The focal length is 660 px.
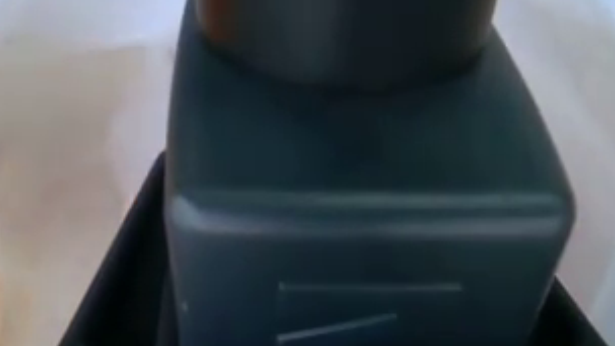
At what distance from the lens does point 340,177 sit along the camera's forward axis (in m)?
0.058

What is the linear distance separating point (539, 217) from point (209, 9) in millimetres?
37

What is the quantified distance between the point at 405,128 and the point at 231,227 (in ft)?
0.064

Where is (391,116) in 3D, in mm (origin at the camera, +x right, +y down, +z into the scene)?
(8, -5, 64)

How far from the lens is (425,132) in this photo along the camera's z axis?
63mm

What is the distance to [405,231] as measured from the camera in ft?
0.187

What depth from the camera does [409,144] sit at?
0.062 metres

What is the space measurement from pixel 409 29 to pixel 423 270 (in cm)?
2.2

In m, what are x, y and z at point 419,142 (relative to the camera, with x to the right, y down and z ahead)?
(0.010, -0.003, 0.062)

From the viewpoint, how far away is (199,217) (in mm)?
55

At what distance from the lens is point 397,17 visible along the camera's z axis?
0.203 feet

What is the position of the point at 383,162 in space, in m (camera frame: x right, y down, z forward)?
(0.007, -0.001, 0.060)

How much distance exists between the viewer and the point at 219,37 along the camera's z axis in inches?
2.68

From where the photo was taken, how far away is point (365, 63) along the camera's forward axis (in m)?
0.064

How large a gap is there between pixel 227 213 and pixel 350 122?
0.016 meters

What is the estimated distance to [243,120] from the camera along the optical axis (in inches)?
2.46
